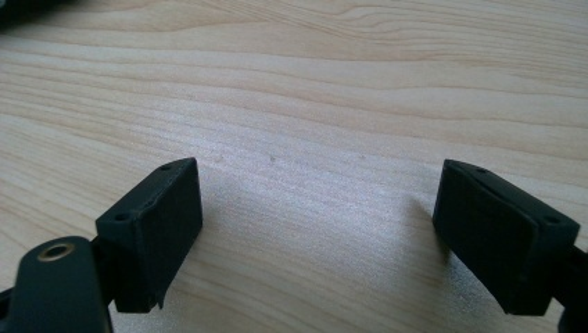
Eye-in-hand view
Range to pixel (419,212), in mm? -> 103 mm
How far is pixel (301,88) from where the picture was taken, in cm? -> 12.8 cm
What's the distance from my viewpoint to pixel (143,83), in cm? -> 12.9 cm
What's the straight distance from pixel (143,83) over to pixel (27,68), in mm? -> 55 mm
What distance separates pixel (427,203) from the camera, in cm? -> 10.5 cm
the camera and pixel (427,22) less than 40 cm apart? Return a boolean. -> true
